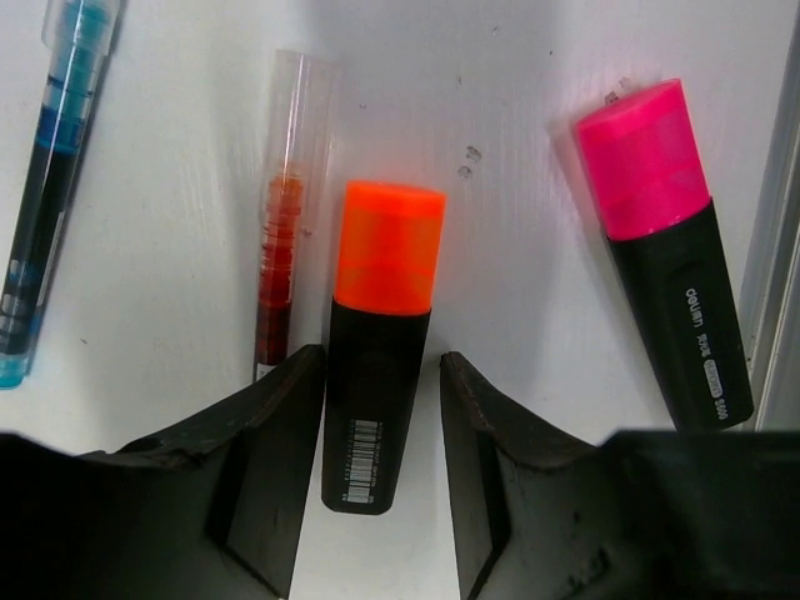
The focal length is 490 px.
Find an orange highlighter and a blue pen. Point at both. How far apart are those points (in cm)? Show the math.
Orange highlighter: at (393, 221), depth ≈ 12.0 cm
Blue pen: at (79, 25), depth ≈ 11.6 cm
Difference across the image ≈ 8.8 cm
Depth difference = 12.0 − 11.6 = 0.4 cm
Total distance = √(difference across the image² + depth difference²) = √(8.8² + 0.4²) = 8.8 cm
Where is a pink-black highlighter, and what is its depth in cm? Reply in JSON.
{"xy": [638, 144], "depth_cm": 11.8}
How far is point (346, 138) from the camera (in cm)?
12.9
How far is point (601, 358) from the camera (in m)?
0.153
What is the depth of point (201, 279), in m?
0.141
